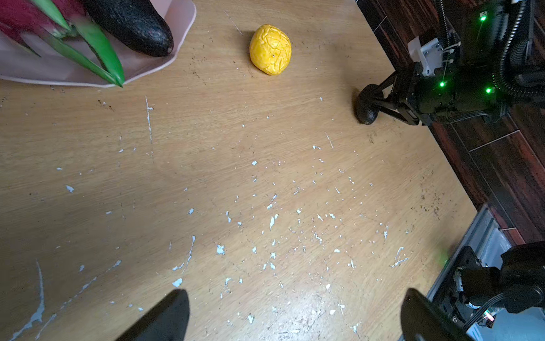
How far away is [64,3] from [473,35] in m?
0.424

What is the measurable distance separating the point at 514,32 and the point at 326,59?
0.319m

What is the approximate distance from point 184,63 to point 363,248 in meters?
0.378

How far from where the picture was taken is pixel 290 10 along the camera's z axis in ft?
1.655

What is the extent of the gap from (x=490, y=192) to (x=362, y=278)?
0.513 meters

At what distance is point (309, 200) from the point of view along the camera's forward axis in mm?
333

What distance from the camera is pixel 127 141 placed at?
0.835ft

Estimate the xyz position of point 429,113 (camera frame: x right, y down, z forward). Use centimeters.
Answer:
(24.8, -8.4, 33.1)

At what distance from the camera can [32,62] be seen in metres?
0.214

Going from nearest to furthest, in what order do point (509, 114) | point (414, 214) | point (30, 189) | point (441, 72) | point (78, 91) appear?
1. point (30, 189)
2. point (78, 91)
3. point (441, 72)
4. point (414, 214)
5. point (509, 114)

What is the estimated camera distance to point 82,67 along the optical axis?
0.732ft

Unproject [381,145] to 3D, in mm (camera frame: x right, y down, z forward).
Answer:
(243, -52, 472)

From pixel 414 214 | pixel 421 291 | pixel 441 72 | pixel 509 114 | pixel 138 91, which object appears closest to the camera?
pixel 138 91

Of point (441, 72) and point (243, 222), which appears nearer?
point (243, 222)

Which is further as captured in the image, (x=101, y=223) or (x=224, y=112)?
(x=224, y=112)

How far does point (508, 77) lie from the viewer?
240 mm

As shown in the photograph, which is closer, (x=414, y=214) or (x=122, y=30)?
(x=122, y=30)

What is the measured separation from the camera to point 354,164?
41.0cm

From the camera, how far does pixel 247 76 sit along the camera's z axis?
0.370 m

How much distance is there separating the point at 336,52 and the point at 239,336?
21.93 inches

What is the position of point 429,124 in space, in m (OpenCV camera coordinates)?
(0.262, -0.072, 0.349)

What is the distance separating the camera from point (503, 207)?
1.761 feet

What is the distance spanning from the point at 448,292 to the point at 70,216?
0.557 meters
